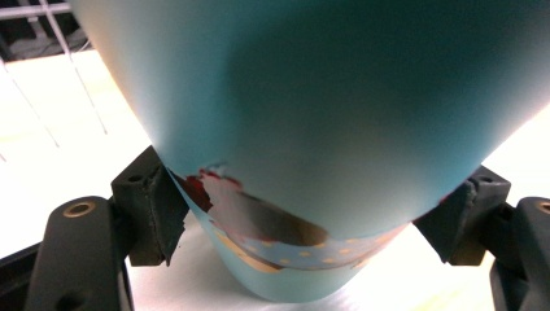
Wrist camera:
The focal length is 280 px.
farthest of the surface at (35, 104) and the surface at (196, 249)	the surface at (35, 104)
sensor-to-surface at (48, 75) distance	0.264 metres
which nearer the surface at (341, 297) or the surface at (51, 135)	the surface at (341, 297)
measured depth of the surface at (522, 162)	0.217 metres
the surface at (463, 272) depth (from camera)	0.155 metres
